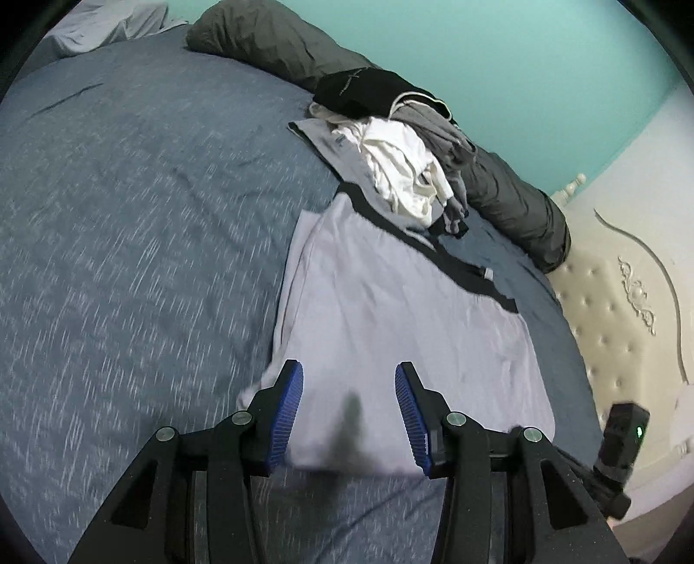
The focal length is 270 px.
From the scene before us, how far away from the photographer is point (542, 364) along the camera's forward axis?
0.542 metres

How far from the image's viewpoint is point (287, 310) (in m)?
0.186

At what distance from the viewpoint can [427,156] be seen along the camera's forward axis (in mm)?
465

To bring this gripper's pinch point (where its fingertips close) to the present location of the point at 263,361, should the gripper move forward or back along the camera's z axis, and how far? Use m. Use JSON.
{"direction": "forward", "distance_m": 0.057}

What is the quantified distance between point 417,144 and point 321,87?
0.811 ft

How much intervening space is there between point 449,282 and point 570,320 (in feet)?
3.217

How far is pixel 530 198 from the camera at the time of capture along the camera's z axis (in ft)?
2.983

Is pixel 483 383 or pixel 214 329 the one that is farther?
pixel 483 383

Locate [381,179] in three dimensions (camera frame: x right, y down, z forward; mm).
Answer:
(63, -197, 437)

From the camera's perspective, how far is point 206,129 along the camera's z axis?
289 millimetres

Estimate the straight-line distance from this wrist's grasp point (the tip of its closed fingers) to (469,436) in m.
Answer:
0.076

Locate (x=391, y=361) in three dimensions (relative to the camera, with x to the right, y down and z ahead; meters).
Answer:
(0.036, 0.056, 0.206)

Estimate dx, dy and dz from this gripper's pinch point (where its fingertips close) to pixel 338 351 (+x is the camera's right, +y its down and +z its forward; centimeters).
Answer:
(-0.5, 0.8, 5.4)

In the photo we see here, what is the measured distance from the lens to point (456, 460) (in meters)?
0.058

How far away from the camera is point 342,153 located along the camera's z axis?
40.9 cm

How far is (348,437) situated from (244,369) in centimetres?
8.6

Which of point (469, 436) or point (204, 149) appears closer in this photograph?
point (469, 436)

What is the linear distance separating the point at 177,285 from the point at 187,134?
0.241 metres

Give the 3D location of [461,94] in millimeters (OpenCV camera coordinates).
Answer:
(491, -836, 816)

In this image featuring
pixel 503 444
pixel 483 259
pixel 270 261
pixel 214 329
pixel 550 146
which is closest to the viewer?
pixel 503 444

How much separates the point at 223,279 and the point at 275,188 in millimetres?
154

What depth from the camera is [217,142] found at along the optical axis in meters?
0.287

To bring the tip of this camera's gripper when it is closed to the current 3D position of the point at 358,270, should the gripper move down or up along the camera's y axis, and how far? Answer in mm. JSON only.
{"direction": "up", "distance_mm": 54}

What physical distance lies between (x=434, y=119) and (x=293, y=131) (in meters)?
0.281

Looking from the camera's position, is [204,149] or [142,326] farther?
[204,149]

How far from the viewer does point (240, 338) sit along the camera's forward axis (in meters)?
0.184

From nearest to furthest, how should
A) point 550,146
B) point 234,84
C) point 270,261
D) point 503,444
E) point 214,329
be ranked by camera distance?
point 503,444 → point 214,329 → point 270,261 → point 234,84 → point 550,146
